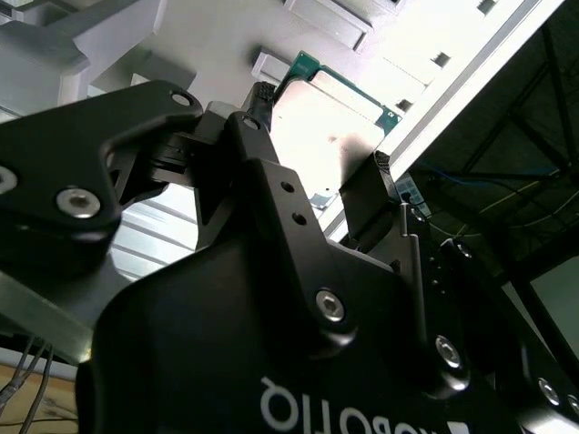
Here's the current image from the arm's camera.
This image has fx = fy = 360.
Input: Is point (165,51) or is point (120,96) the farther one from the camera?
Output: point (165,51)
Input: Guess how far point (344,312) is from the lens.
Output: 2.8 inches
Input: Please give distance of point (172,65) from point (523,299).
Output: 51.1 inches
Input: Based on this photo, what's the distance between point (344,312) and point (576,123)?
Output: 56.0 inches
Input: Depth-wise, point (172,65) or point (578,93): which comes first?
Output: point (172,65)
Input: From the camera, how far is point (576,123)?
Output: 44.5 inches
